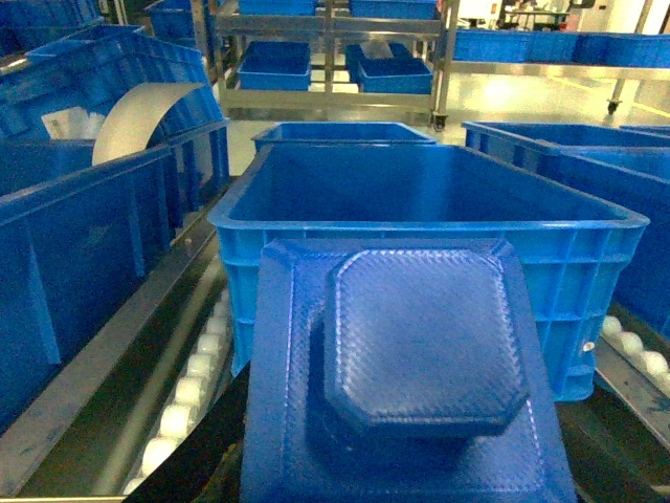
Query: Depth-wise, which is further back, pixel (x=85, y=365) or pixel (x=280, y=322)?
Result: pixel (x=85, y=365)
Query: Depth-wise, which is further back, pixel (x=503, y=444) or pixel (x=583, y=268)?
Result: pixel (x=583, y=268)
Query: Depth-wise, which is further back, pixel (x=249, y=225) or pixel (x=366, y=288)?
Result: pixel (x=249, y=225)
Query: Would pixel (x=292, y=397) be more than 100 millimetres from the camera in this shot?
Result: no
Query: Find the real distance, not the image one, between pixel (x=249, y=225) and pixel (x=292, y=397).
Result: 227 millimetres
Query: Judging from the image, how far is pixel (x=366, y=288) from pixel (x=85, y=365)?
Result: 392 millimetres
